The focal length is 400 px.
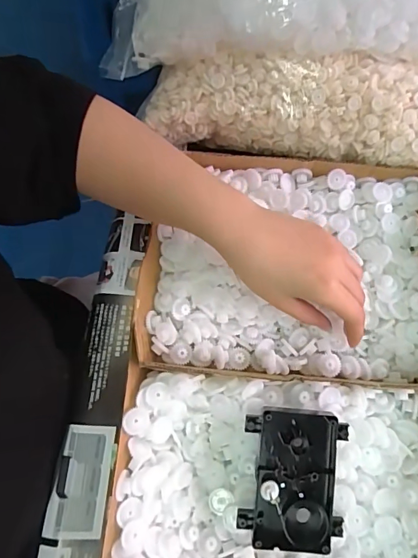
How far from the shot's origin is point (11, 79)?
0.328m

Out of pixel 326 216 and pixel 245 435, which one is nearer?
pixel 245 435

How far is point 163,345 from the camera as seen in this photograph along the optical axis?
1.218ft

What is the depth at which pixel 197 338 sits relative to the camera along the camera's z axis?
37.0 cm

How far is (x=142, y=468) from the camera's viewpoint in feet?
1.110

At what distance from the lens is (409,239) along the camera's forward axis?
14.87 inches

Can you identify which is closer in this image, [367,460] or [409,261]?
[367,460]

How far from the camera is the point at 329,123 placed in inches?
14.22

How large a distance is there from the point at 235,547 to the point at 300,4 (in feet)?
1.443

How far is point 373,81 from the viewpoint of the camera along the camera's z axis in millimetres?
341

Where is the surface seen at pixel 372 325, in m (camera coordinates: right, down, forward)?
(0.156, 0.043, 0.373)

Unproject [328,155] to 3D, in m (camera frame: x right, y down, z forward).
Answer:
(0.119, -0.123, 0.383)

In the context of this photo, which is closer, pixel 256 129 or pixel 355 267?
pixel 355 267

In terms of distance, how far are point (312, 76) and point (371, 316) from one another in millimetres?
226

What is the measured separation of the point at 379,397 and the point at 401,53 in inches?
11.85

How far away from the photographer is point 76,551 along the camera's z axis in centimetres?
35.5

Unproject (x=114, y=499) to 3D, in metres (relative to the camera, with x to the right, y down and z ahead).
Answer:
(-0.071, 0.169, 0.328)

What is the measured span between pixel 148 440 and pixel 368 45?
1.260 feet

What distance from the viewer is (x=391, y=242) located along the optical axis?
377 millimetres

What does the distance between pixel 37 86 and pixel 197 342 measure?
256 mm

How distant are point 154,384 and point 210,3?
1.060ft
